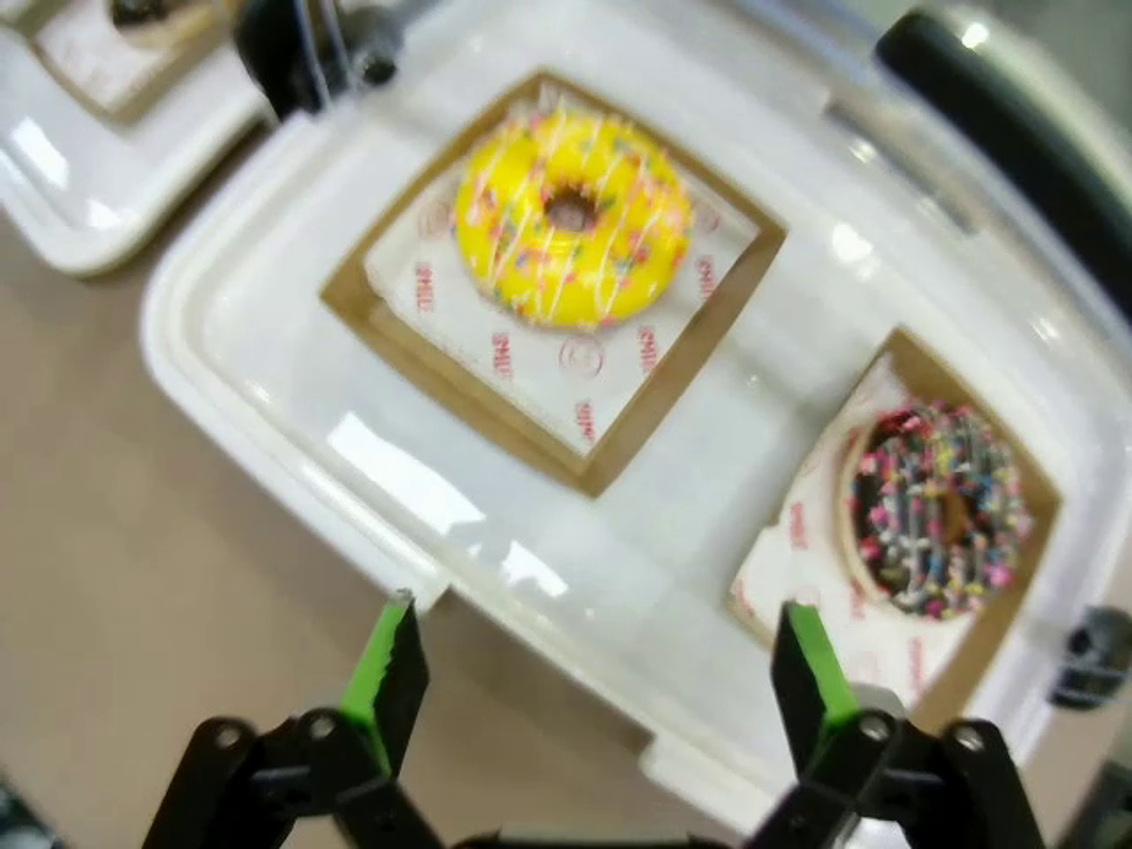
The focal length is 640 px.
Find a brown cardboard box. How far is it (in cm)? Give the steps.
Pixel: (437, 375)
Edges: (423, 172), (693, 375)
Apparent size = √((693 - 423)² + (375 - 172)²) = 338 px
Actual size ≈ 13.6 cm
Distance = focal length × actual size / apparent size = 640 × 13.6 / 338 = 25.8 cm
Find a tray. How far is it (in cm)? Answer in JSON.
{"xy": [611, 582], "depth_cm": 24.3}
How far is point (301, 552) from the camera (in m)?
0.241
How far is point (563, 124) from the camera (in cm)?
23.9
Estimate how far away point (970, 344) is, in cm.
26.9
